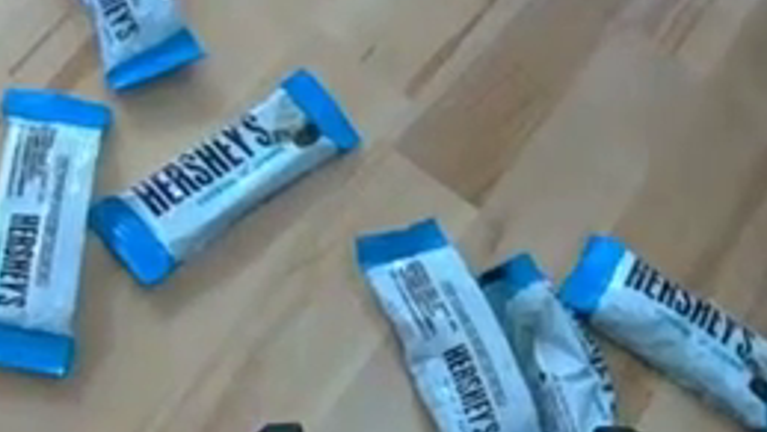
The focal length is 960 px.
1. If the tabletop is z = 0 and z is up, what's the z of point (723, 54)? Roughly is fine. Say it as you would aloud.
Zero millimetres
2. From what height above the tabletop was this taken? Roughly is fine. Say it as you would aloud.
Two hundred ninety-one millimetres
